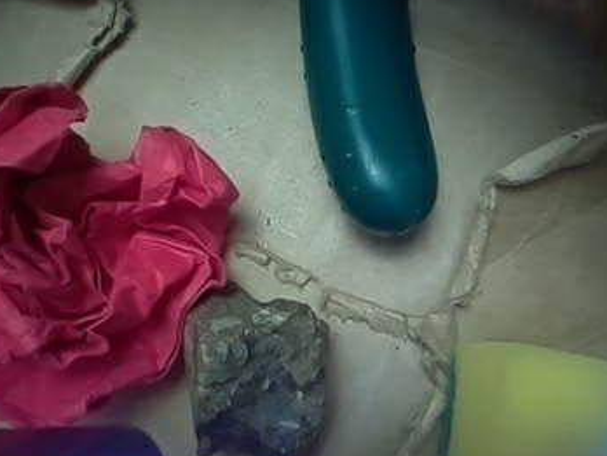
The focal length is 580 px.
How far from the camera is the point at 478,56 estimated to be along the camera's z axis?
140 mm

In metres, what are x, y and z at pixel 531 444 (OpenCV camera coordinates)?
(0.041, 0.040, 0.099)

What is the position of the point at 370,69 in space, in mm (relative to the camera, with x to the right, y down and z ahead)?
(14, -33, 120)

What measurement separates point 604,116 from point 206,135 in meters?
0.098

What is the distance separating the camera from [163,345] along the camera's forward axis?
117 mm

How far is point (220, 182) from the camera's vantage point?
0.113 meters

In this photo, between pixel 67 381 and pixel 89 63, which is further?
pixel 89 63

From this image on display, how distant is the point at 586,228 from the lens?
5.11 inches

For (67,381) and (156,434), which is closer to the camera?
(67,381)

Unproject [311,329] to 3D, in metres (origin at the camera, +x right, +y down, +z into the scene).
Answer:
(0.001, 0.020, 0.112)

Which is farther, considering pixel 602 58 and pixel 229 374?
pixel 602 58

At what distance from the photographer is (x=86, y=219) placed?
110 millimetres

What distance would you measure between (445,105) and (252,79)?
0.157 feet

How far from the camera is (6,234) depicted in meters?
0.096

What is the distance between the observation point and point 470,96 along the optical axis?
0.140 metres

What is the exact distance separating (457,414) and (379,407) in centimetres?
2.2

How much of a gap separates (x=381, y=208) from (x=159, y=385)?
0.066m

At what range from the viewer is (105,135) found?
0.477 feet

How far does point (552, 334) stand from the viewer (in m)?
0.128

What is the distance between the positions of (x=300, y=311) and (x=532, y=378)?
1.83 inches
